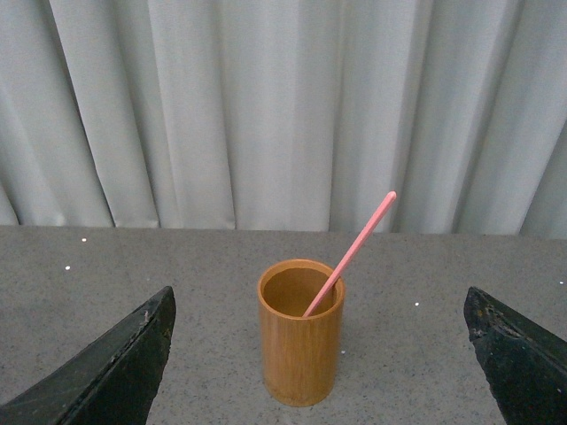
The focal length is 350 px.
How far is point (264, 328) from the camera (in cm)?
32.8
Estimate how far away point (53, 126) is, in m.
0.546
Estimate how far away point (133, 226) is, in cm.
64.6
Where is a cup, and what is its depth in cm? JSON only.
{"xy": [299, 345], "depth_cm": 31.1}
